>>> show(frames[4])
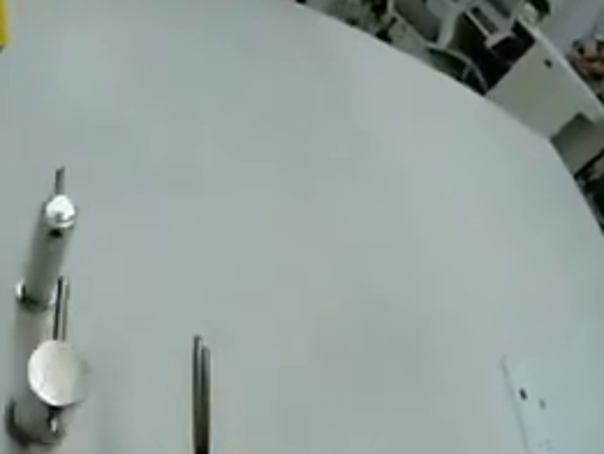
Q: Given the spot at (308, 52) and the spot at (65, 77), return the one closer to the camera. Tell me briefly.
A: the spot at (65, 77)
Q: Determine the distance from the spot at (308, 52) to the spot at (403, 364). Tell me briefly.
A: Close to 13.1 inches.
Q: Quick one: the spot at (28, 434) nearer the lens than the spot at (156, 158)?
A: Yes.
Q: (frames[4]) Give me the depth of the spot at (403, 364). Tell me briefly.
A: Looks like 11.9 inches.
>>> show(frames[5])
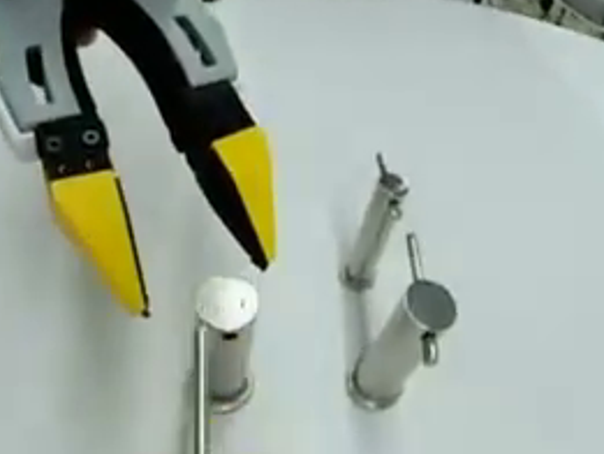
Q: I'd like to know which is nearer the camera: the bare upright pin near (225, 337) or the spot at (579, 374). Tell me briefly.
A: The bare upright pin near (225, 337) is closer.
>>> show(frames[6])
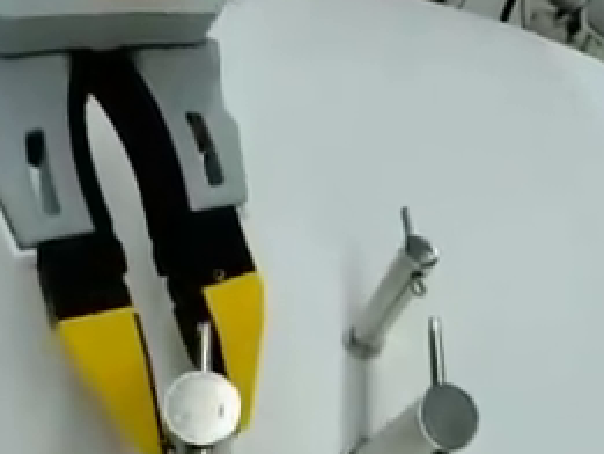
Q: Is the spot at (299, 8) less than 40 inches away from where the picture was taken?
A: Yes.
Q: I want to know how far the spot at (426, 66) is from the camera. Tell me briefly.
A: Roughly 15.5 inches from the viewpoint.
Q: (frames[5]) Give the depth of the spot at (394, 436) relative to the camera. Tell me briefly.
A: Looks like 7.5 inches.
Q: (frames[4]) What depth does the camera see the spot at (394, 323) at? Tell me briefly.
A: Roughly 12.6 inches.
